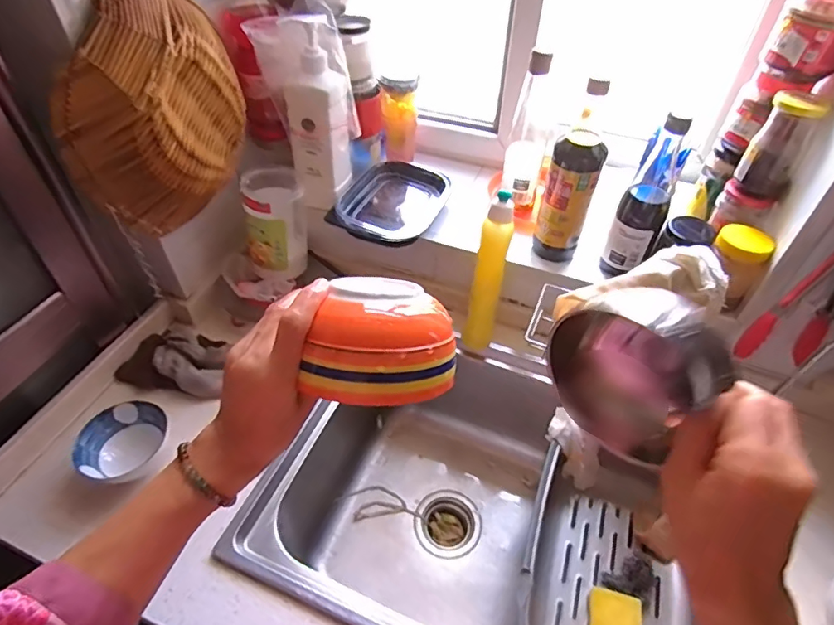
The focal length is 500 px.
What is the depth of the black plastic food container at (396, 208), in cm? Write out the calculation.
Endpoints: (334, 205), (445, 204)
True span ~ 19.2 cm
Apparent span = sqrt((445 - 334)**2 + (205 - 204)**2) = 111 px
Depth = focal length * true span / apparent span = 500 * 19.2 / 111 = 86.5 cm
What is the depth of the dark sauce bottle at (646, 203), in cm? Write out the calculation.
Endpoints: (688, 117), (609, 276)
True span ~ 24.7 cm
Apparent span = sqrt((688 - 609)**2 + (276 - 117)**2) = 178 px
Depth = focal length * true span / apparent span = 500 * 24.7 / 178 = 69.4 cm
